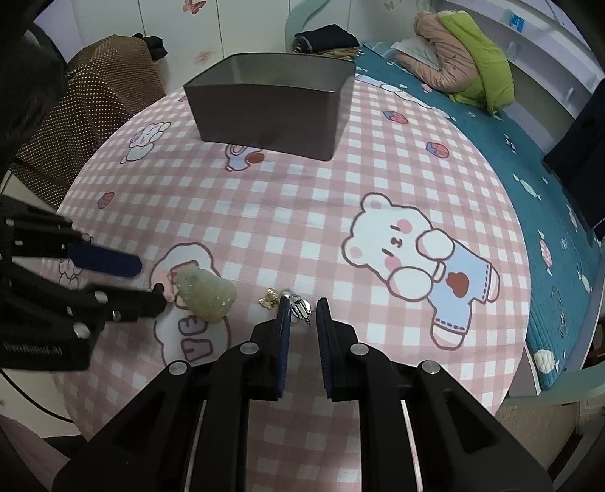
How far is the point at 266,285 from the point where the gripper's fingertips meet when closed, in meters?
0.031

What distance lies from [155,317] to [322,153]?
0.182m

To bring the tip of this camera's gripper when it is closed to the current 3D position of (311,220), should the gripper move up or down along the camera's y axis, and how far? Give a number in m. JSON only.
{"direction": "up", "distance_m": 0.055}

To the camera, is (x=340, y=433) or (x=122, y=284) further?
(x=122, y=284)

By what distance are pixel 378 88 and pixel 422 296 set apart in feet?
0.978

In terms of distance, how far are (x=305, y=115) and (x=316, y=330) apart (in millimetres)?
151

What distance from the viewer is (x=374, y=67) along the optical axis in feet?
3.099

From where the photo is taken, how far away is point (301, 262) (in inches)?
5.97

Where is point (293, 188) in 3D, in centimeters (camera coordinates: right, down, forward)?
(-0.7, -4.5, 18.0)

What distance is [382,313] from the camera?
0.443ft

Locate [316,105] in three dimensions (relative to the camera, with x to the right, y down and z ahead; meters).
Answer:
(0.011, -0.102, 0.147)

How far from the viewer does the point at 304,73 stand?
0.202 meters

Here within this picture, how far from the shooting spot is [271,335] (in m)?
0.088

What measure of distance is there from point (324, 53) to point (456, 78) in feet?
2.259

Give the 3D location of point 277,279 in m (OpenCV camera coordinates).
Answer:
(-0.015, 0.021, 0.146)

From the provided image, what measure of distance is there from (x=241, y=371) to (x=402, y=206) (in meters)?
0.162

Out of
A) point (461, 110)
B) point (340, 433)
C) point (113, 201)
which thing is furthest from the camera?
point (461, 110)

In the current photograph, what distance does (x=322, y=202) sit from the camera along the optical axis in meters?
0.174

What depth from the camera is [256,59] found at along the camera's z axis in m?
0.196

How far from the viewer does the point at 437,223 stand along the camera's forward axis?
0.165 meters

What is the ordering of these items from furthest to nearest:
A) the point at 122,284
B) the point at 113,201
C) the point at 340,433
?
the point at 113,201 > the point at 122,284 > the point at 340,433

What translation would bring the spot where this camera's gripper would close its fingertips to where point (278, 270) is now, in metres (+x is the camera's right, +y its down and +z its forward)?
(-0.016, -0.021, 0.020)

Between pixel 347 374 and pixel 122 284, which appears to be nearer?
pixel 347 374

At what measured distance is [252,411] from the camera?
4.28 inches

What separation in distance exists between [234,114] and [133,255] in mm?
141

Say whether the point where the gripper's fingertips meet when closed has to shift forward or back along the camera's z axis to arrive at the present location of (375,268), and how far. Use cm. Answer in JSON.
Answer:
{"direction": "forward", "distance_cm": 2.0}
